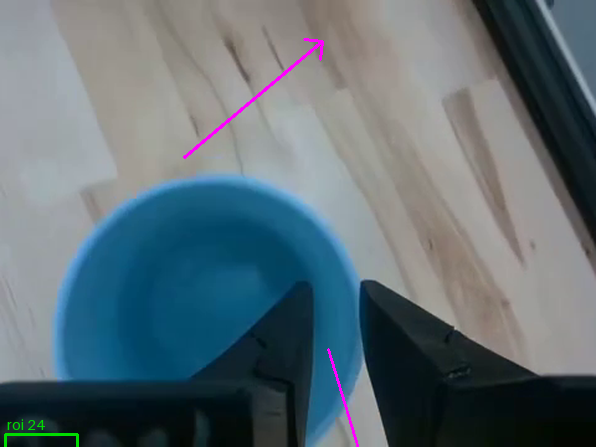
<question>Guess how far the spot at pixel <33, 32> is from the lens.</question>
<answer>8.3 inches</answer>
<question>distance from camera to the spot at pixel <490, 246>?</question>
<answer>8.9 inches</answer>
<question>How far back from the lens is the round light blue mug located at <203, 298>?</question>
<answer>7.1 inches</answer>
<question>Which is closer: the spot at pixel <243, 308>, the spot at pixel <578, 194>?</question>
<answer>The spot at pixel <243, 308></answer>
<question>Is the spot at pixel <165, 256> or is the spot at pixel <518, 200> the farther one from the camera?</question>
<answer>The spot at pixel <518, 200></answer>
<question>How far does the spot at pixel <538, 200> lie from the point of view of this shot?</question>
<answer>9.2 inches</answer>
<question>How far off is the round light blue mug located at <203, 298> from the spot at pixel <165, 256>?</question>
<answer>1.1 inches</answer>
